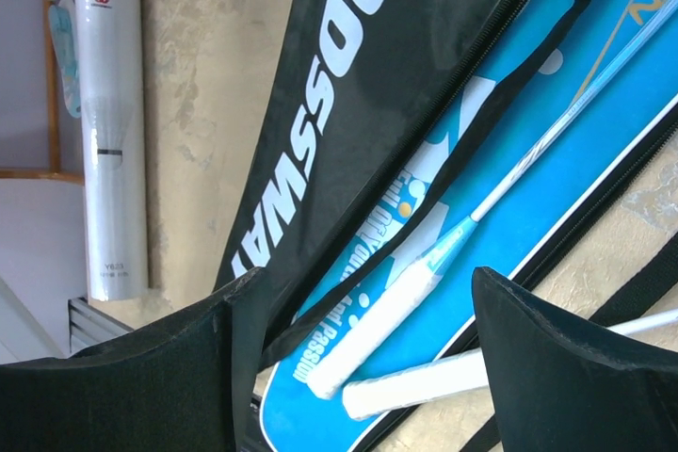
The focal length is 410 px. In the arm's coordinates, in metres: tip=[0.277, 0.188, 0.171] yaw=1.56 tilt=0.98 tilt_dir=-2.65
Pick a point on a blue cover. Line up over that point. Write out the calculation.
Blue cover: pixel (302, 419)
Going straight down, the gripper lands at: (503, 241)
Error right in the image ≈ -0.182 m
Error up in the image ≈ -0.179 m
Image right, in the arm's axes = (cos(yaw), sin(yaw)) = (cos(1.56), sin(1.56)) = (0.011, 1.000)
Image up, in the arm's axes = (-sin(yaw), cos(yaw)) = (-1.000, 0.011)
Move = error right * image right + error up * image up = -0.182 * (0.011, 1.000) + (-0.179) * (-1.000, 0.011) = (0.177, -0.184) m
Target = tip + move = (0.277, 0.188) + (0.177, -0.184) = (0.454, 0.004) m
Distance to move = sqrt(0.177^2 + (-0.184)^2) = 0.255 m
Lined up before moving (within 0.02 m)? 0.255 >= 0.02, so no
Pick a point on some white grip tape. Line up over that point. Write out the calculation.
White grip tape: pixel (413, 284)
Going straight down, the gripper lands at: (503, 241)
Error right in the image ≈ -0.059 m
Error up in the image ≈ -0.034 m
Image right, in the arm's axes = (cos(yaw), sin(yaw)) = (cos(1.56), sin(1.56)) = (0.011, 1.000)
Image up, in the arm's axes = (-sin(yaw), cos(yaw)) = (-1.000, 0.011)
Move = error right * image right + error up * image up = -0.059 * (0.011, 1.000) + (-0.034) * (-1.000, 0.011) = (0.033, -0.059) m
Target = tip + move = (0.277, 0.188) + (0.033, -0.059) = (0.310, 0.129) m
Distance to move = sqrt(0.033^2 + (-0.059)^2) = 0.068 m
Lined up before moving (within 0.02 m)? 0.068 >= 0.02, so no
